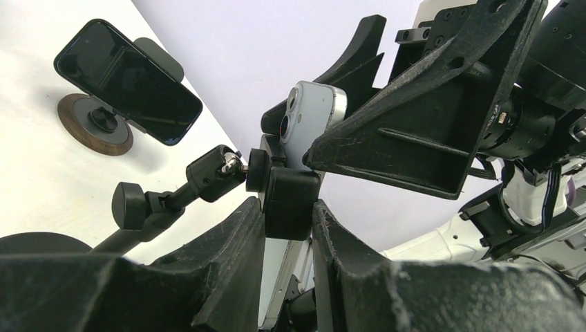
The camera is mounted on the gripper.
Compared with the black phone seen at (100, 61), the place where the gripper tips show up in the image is lower.
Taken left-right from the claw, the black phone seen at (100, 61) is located 20.8 cm to the left.
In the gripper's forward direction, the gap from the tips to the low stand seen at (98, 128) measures 18.8 cm.
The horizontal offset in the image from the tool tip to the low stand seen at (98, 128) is 24.4 cm to the left.
